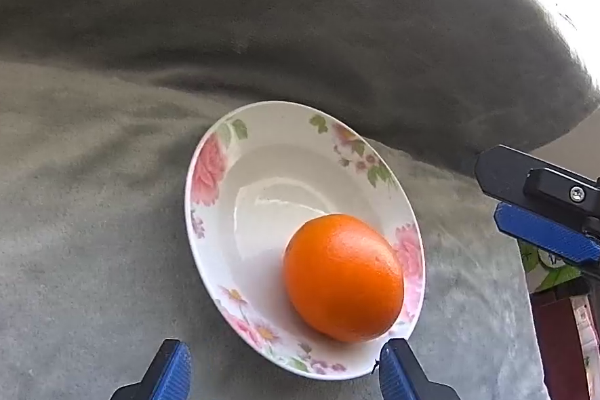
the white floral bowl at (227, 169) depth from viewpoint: 9 in
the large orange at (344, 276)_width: 3 in
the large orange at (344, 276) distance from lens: 8 in
